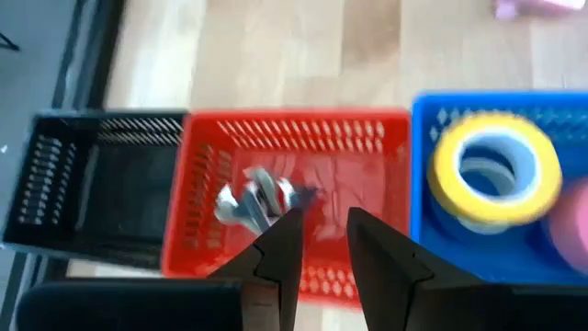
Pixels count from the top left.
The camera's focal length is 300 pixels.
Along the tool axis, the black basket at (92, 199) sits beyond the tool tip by 15.7cm.
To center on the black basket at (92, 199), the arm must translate left.
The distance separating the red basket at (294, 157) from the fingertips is 13.7cm.
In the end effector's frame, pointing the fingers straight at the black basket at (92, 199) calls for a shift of 20.6cm to the left and 6.8cm down.
